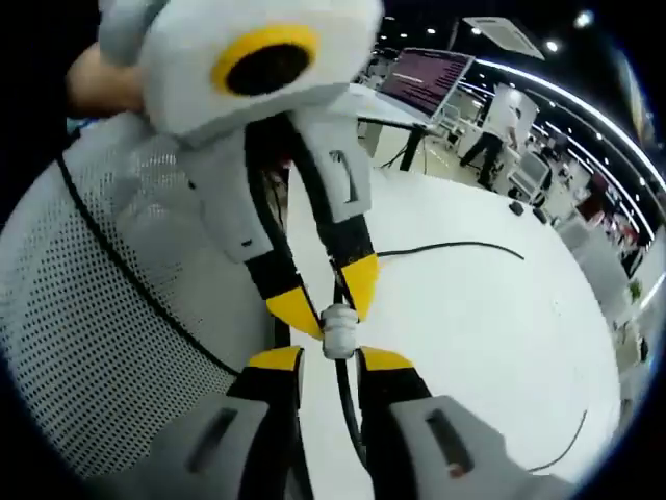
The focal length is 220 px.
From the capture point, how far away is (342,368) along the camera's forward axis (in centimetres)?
10.8

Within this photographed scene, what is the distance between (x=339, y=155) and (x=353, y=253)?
1.90 inches

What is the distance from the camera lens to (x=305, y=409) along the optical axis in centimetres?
17.3

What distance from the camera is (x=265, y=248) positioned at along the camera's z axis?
0.316ft

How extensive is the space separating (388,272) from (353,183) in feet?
0.742

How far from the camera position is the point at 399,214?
409 millimetres

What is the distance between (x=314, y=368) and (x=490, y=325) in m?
0.269

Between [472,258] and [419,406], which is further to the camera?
[472,258]

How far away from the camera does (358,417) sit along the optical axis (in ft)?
0.570

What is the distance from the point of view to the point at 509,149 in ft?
7.569

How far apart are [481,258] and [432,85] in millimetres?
451

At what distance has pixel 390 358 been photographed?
9.0cm

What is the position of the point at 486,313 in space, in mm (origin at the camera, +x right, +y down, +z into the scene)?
(243, 96, 280)

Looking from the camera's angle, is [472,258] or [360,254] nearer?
[360,254]

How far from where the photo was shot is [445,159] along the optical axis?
3.127 m

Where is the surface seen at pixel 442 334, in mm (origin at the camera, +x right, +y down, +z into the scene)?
(142, 107, 249)

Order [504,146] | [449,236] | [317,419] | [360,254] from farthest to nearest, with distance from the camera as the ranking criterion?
[504,146]
[449,236]
[317,419]
[360,254]
